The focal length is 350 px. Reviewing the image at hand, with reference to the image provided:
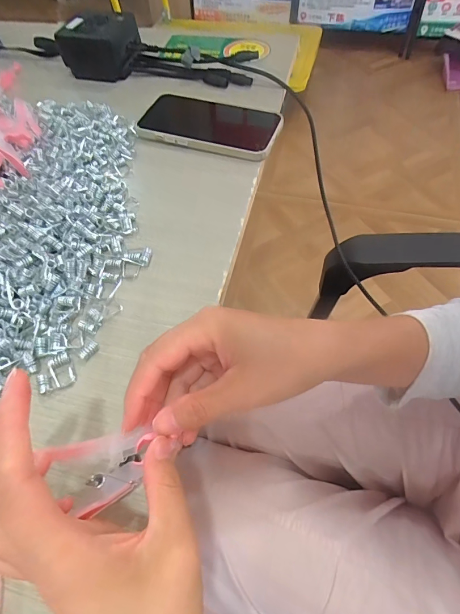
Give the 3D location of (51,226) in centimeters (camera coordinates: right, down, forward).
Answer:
(-14.6, -6.6, 28.9)

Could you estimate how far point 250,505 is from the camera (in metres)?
0.246

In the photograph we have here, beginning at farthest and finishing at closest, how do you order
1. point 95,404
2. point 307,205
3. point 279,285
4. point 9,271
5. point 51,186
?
point 307,205
point 279,285
point 51,186
point 9,271
point 95,404

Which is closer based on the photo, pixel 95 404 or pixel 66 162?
pixel 95 404

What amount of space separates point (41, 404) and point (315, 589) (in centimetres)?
22.5

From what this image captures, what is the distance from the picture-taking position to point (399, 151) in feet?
4.763

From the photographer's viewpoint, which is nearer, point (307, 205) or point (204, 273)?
point (204, 273)

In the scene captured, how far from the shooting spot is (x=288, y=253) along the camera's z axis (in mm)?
1219

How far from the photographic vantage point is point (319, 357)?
19.7 cm

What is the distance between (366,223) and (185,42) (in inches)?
36.85

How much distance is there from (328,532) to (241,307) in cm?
81.4

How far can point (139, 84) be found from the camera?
17.44 inches

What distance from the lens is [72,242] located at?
0.285 metres

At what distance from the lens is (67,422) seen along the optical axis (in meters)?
0.227

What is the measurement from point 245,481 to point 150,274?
173 mm

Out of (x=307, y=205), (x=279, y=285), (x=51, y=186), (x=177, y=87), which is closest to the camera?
(x=51, y=186)

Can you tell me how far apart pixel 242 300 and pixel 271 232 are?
325 millimetres

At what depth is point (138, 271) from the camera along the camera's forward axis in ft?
0.935

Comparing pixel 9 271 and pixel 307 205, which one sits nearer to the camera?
pixel 9 271

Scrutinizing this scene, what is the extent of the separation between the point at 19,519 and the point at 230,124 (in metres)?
0.398

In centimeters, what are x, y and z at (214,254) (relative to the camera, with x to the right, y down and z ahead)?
(-1.3, -4.4, 29.2)

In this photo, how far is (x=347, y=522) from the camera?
0.903 feet

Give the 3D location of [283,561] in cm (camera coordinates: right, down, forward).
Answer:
(3.6, 17.2, 24.0)
